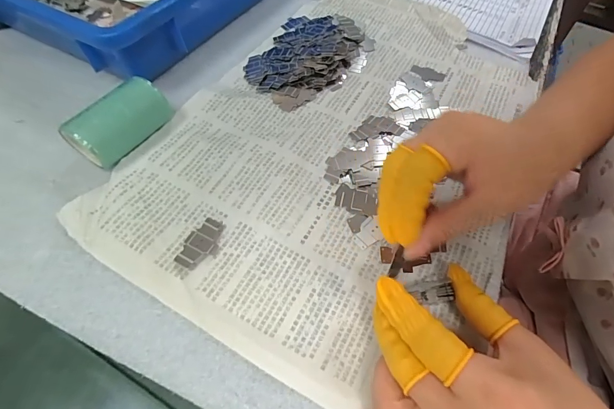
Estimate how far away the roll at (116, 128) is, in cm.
25.9
